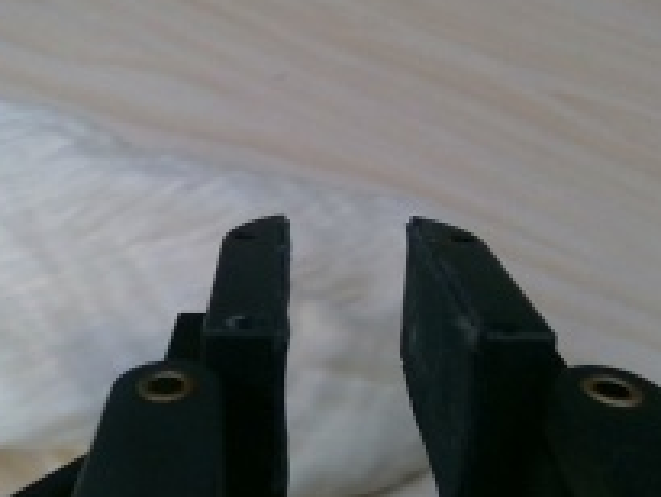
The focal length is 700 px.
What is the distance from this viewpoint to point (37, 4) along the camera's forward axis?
0.785 ft

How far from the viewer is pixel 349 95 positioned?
0.738 feet

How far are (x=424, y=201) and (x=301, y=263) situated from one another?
43 millimetres

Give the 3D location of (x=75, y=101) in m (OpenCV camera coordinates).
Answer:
(-0.082, -0.047, 0.218)

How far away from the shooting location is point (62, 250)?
0.607 ft

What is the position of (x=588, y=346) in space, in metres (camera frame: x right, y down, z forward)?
(0.066, 0.025, 0.187)

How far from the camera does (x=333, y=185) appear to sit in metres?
0.204

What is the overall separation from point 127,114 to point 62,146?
26 mm

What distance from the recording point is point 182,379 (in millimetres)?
70

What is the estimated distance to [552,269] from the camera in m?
0.197

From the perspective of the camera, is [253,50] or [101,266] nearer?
[101,266]

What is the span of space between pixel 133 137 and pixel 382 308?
0.306ft

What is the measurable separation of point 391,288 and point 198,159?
0.229 ft

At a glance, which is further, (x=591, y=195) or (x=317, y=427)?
(x=591, y=195)

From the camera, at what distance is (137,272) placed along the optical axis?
183mm

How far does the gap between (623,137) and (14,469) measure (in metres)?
0.196

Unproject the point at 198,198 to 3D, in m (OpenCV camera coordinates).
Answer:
(-0.037, -0.014, 0.195)

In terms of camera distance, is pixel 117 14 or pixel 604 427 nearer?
pixel 604 427

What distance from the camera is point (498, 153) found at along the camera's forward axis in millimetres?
217

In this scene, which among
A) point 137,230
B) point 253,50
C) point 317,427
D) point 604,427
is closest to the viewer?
point 604,427

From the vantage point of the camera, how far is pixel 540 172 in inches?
8.44

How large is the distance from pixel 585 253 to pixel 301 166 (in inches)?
3.30

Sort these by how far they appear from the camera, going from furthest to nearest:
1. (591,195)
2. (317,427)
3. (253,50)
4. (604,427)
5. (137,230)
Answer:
(253,50) > (591,195) > (137,230) > (317,427) > (604,427)
